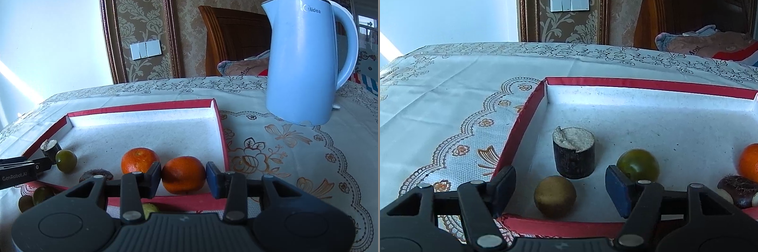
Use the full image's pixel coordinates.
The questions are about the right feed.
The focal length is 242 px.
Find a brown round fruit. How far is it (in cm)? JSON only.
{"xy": [555, 196], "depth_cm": 15.0}
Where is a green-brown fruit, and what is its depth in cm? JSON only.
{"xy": [638, 164], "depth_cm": 16.7}
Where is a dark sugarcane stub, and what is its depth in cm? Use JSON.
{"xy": [574, 152], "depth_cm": 17.8}
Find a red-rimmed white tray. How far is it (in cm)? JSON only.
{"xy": [528, 108], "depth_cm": 23.4}
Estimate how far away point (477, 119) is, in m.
0.28
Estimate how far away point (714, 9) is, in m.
1.38
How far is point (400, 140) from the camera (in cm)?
23.3
